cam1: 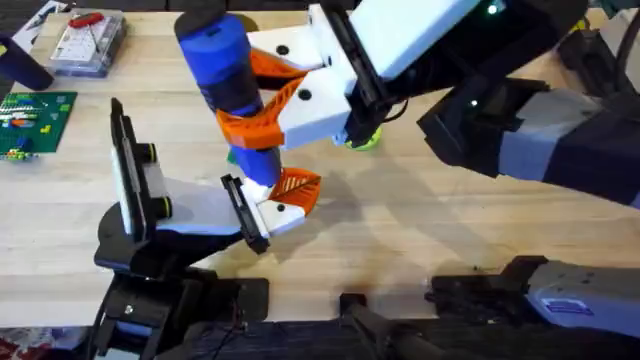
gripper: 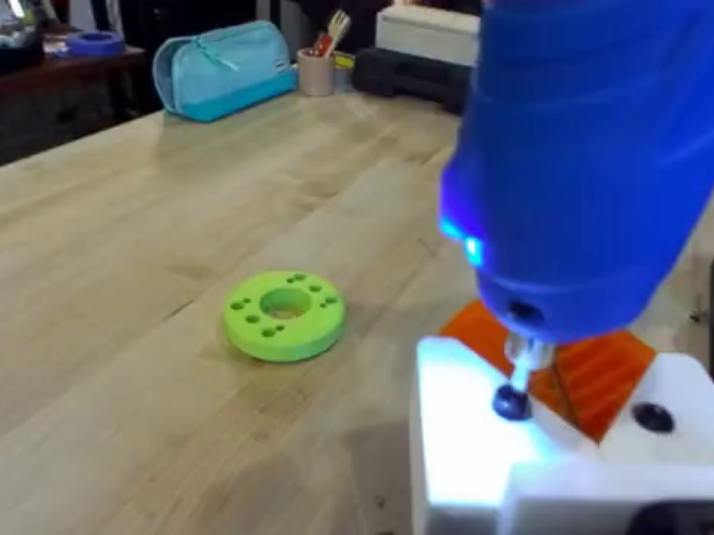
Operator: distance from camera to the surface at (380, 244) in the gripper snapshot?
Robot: 0.519 m
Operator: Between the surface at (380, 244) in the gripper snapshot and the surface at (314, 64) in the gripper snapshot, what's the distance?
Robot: 0.427 m
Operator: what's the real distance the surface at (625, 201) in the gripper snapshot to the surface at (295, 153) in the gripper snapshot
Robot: 0.614 m
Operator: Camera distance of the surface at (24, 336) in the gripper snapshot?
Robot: 0.402 m
